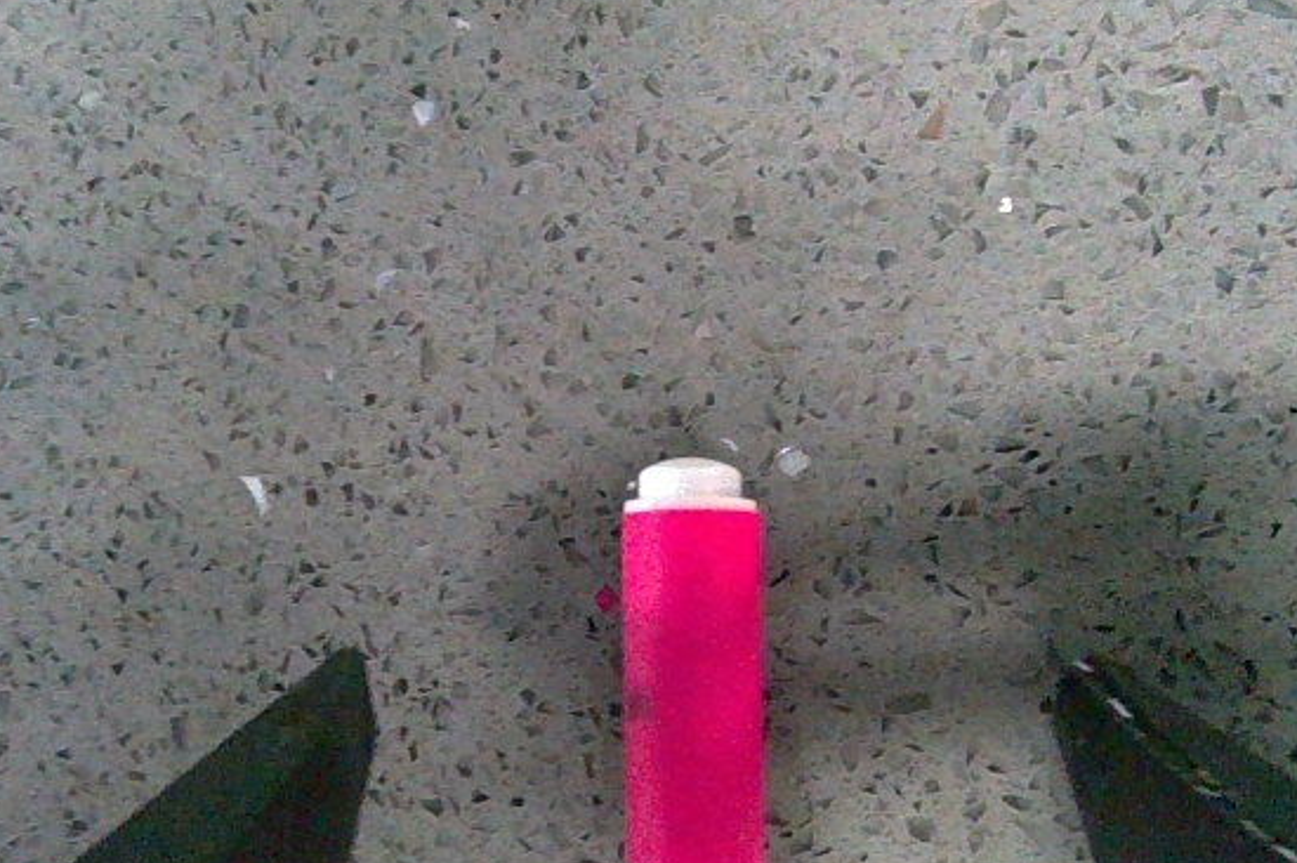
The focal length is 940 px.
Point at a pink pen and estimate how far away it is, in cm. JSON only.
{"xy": [694, 543], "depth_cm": 10.0}
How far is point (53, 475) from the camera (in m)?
0.129
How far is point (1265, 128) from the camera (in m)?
0.102
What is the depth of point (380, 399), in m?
0.120
